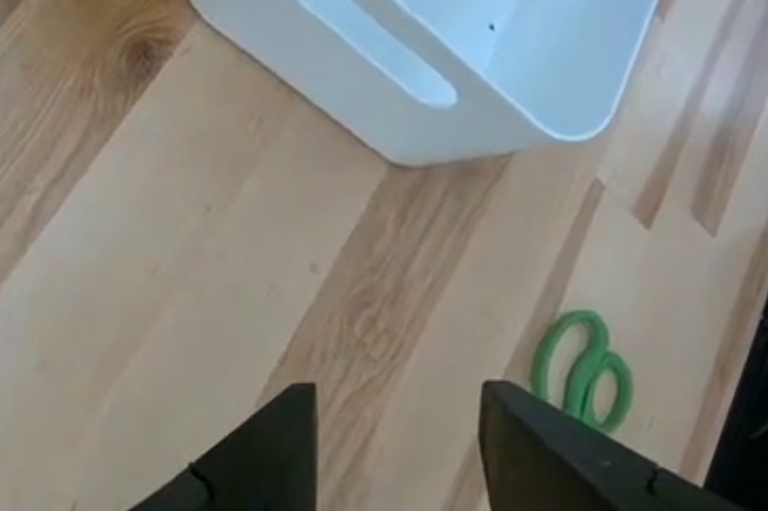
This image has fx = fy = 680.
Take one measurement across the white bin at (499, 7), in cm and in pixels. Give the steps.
Real size ~ 13.3 cm
Edges: (233, 39), (641, 39)
Size in pixels = 641 - 233 = 408 px
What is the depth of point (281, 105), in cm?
24.5
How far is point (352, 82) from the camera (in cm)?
21.8
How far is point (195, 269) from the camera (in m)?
0.228
